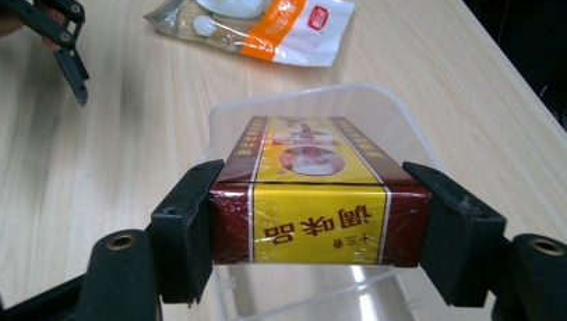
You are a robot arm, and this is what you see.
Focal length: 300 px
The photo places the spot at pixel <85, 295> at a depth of 2.0 in.
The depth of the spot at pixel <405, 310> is 9.0 in.
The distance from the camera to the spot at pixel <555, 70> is 41.0 in.
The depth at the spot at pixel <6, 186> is 9.3 in.
